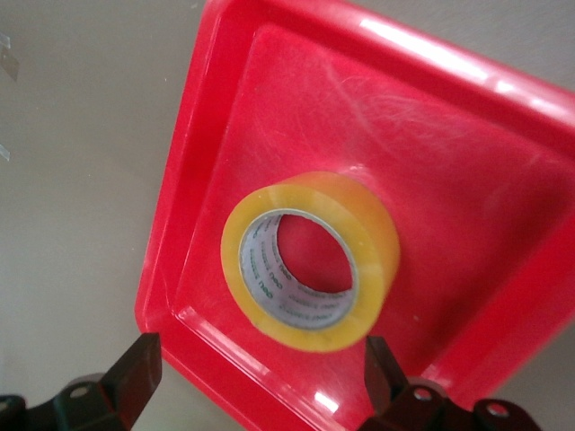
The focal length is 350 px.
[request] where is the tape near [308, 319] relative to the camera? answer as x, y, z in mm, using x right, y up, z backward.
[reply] (13, -69, -235)
